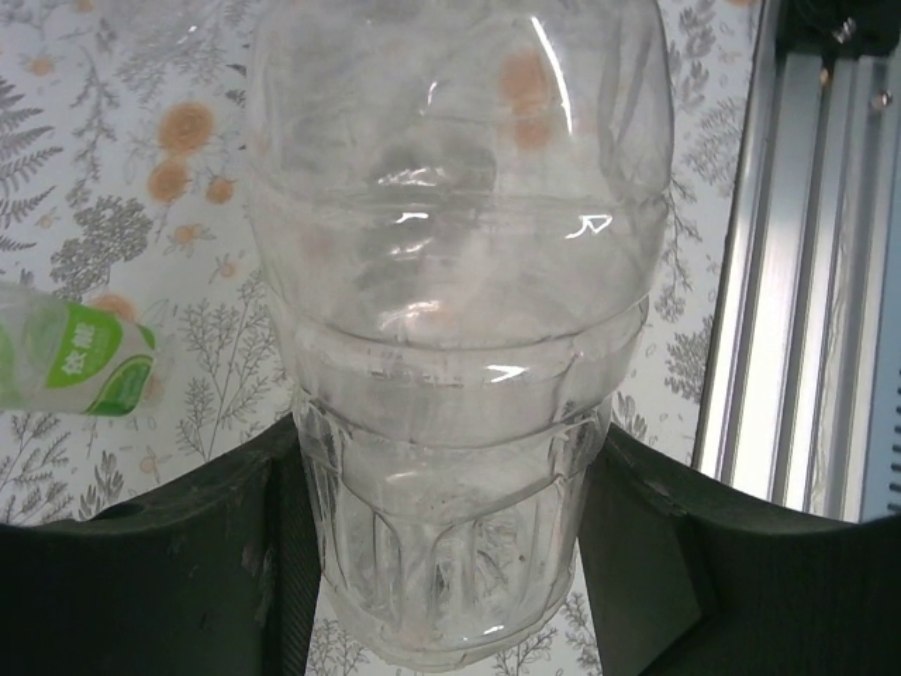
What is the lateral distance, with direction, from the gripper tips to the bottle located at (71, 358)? 18.5 centimeters to the left
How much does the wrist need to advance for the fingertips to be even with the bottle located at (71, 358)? 8.1 centimeters
